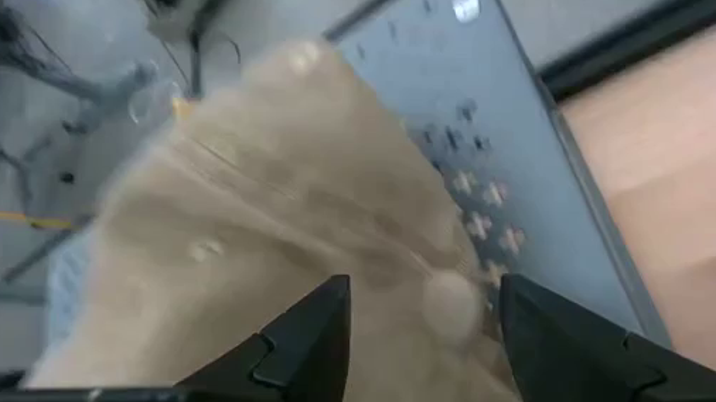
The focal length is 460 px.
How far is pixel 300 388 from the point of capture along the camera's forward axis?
65mm

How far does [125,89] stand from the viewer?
2694 mm

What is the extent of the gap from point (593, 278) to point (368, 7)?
5.568 feet

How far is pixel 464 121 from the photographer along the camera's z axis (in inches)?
6.13

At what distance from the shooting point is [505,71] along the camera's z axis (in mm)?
151

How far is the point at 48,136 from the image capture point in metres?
3.205

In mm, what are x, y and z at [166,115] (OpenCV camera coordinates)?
(-960, -429, 2350)

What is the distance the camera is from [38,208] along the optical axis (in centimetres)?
304.3

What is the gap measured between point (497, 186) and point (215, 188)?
0.279 feet

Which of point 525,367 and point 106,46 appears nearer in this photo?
point 525,367

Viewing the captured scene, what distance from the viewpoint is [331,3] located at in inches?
70.54

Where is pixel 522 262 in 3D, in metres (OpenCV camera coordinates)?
(0.049, 0.018, 0.132)

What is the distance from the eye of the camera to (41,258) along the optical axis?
261.6cm

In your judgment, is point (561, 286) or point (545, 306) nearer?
point (545, 306)

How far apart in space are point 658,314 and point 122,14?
3.502m

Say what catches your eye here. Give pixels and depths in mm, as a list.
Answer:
- perforated metal shelf [491,135]: 149 mm
- soft tan hat [278,234]: 134 mm

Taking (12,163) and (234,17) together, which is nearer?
(234,17)

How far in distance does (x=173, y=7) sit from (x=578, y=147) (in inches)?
93.17
